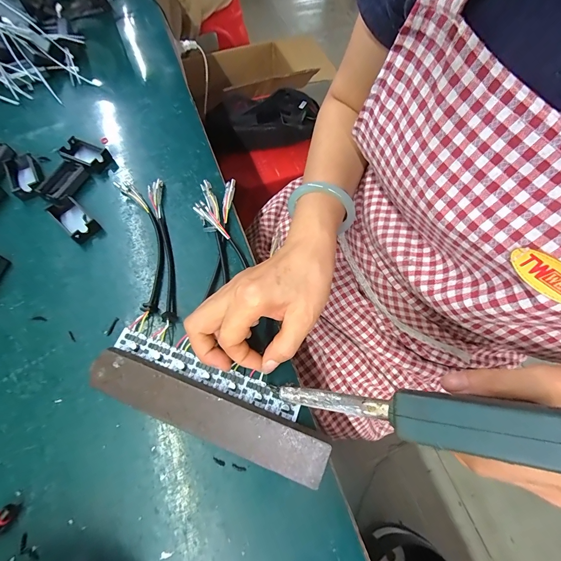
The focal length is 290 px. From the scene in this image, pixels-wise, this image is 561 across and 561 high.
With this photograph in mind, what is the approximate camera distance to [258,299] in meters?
0.215

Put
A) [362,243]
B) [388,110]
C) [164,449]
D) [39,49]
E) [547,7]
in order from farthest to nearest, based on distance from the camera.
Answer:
[39,49]
[362,243]
[164,449]
[388,110]
[547,7]

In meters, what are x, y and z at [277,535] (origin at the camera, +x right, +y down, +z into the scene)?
(-0.002, 0.187, 0.215)

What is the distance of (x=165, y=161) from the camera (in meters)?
0.363

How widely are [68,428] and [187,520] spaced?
0.122 metres

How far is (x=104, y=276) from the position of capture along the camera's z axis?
301 mm

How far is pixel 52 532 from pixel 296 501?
179 mm

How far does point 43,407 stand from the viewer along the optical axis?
0.818 ft

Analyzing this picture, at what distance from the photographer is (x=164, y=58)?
1.437 ft

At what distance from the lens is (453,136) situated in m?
0.176

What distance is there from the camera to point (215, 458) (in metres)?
0.235

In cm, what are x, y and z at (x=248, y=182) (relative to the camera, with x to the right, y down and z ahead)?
(-7.1, -21.5, 64.1)

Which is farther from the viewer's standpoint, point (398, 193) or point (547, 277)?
point (398, 193)

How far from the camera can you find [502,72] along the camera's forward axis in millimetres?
155

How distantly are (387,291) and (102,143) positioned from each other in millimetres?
394

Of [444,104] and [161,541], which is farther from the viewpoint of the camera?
[161,541]

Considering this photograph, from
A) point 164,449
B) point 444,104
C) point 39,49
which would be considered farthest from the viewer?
point 39,49

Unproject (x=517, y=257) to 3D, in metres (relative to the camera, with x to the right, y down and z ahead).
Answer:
(0.134, -0.013, 0.166)

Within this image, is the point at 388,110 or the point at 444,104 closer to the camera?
the point at 444,104

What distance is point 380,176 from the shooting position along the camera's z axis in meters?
0.242

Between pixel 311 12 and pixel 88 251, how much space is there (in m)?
2.287

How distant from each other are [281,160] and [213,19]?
73.5 cm

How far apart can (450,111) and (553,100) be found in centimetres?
4.6
